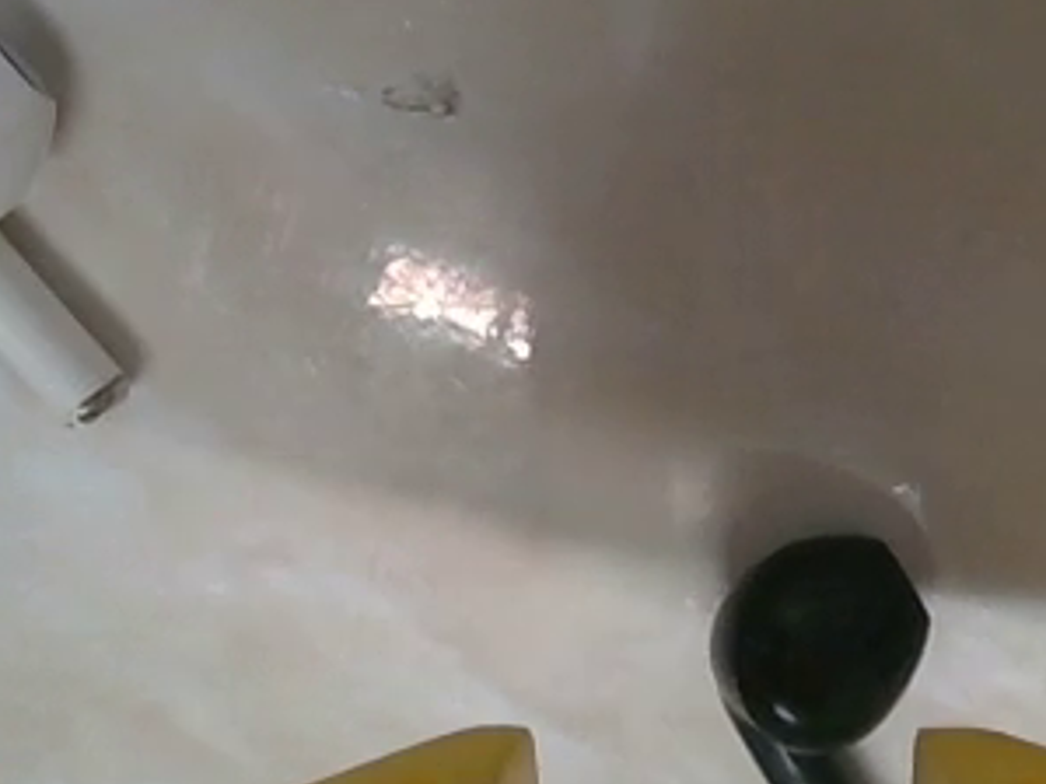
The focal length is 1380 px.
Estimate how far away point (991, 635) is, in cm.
10.9
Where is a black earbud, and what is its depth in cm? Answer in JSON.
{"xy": [820, 652], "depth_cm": 10.0}
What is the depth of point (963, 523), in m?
0.105
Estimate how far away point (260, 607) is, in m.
0.119
